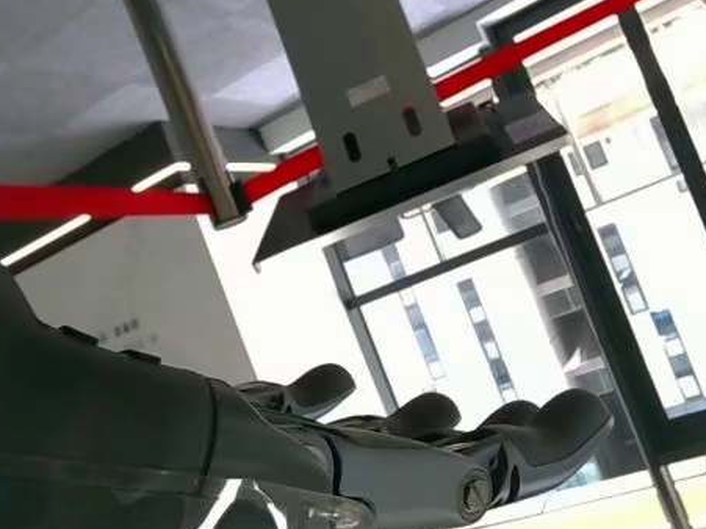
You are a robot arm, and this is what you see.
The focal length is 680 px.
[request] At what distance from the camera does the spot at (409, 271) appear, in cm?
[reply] 381.0 centimeters or so.
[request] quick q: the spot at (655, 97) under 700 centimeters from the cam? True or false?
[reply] true
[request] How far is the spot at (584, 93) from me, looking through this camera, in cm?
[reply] The spot at (584, 93) sits about 327.2 centimeters away.
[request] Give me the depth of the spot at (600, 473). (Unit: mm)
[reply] The camera is 3434 millimeters from the spot at (600, 473).
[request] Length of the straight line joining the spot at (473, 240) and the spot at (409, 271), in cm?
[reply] About 41.3 centimeters apart.
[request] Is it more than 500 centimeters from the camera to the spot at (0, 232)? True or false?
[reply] false
